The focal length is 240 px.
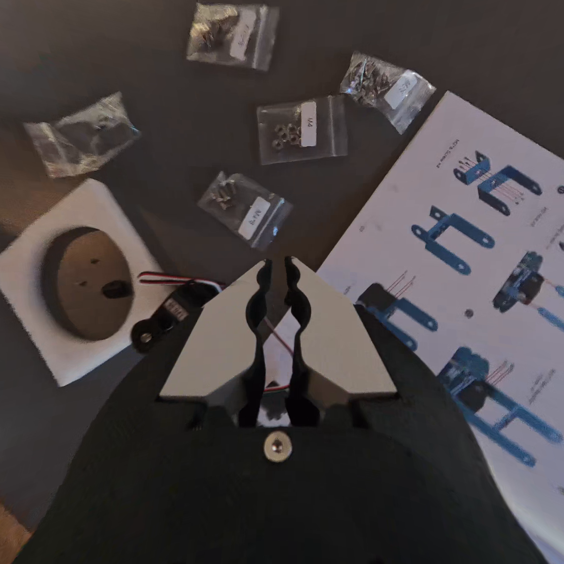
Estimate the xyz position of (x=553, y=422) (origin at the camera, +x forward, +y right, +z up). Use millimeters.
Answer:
(145, 166, -86)

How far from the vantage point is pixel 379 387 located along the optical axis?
66 mm

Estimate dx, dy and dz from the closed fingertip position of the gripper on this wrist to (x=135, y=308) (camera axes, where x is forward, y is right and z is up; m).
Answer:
(0.025, -0.108, -0.033)

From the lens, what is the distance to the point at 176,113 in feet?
0.585

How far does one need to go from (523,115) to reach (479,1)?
3.02 inches

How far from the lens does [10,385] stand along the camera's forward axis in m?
0.209

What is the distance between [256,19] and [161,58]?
2.95 inches

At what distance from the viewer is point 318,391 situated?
0.069 m

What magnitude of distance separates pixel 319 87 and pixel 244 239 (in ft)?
0.386

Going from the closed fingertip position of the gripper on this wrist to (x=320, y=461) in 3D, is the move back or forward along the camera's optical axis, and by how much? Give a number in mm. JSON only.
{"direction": "back", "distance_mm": 105}

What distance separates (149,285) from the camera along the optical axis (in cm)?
17.4

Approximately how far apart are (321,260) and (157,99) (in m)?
0.175

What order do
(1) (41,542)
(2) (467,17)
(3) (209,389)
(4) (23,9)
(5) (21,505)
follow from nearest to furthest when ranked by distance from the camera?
(1) (41,542) → (3) (209,389) → (2) (467,17) → (4) (23,9) → (5) (21,505)

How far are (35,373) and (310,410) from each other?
23.8 centimetres

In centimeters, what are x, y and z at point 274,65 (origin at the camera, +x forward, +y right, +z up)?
(16.8, -0.5, 15.3)

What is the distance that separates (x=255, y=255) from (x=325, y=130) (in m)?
0.100

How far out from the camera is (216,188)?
0.175m

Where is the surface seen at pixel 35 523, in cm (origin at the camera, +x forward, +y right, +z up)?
(21.4, -22.3, -21.8)

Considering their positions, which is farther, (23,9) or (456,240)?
(23,9)

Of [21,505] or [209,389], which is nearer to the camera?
[209,389]

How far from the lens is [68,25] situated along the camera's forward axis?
186 millimetres

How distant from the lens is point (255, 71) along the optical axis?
0.556 feet

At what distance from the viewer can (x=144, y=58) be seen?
17.9cm

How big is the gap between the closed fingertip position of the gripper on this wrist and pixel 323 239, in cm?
3.9

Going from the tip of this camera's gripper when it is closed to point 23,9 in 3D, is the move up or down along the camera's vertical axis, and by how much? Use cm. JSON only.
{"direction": "up", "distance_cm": 20.5}

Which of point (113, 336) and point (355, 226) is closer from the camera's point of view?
point (355, 226)

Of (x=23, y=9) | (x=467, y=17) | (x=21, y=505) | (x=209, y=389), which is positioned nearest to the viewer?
(x=209, y=389)
